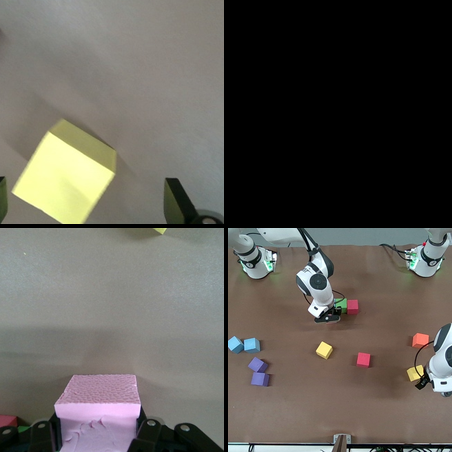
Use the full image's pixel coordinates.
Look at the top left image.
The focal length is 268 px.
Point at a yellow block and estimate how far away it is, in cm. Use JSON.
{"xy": [63, 179], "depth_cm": 21.3}
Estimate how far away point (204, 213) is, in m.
0.118
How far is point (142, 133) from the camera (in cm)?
26.8
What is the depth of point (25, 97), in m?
0.272
